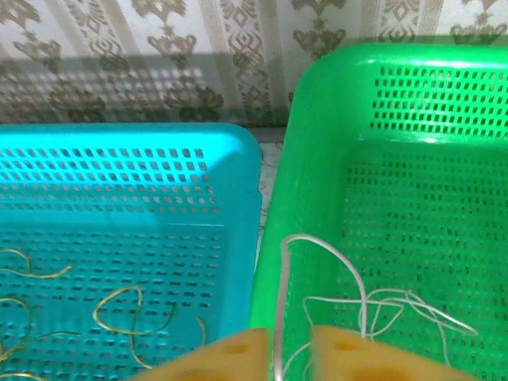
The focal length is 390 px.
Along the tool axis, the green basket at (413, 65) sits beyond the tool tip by 29.1 centimetres.
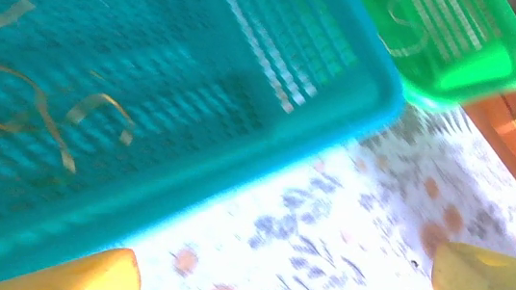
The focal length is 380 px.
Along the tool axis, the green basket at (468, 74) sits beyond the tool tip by 36.0 centimetres.
